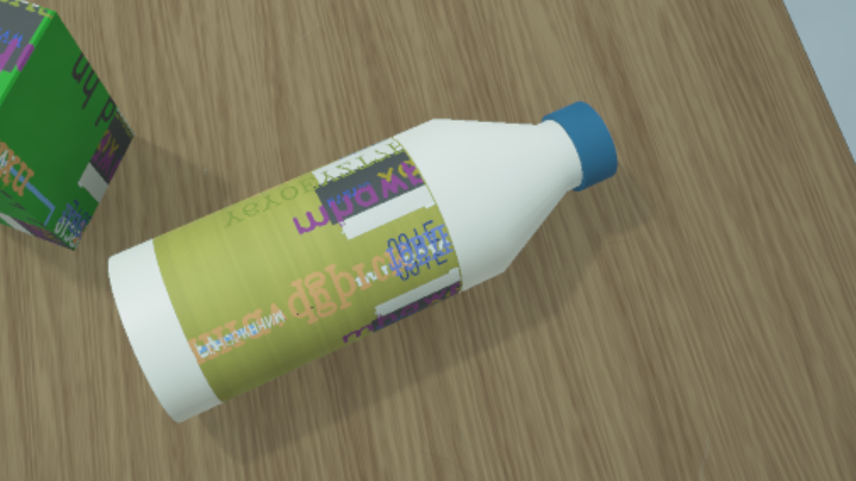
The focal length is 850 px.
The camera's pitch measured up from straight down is 17 degrees.
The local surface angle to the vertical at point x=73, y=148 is 0 degrees.
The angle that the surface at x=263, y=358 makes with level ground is 60 degrees.
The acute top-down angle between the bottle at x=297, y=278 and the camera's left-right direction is 26 degrees.
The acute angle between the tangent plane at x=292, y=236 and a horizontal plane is 6 degrees.
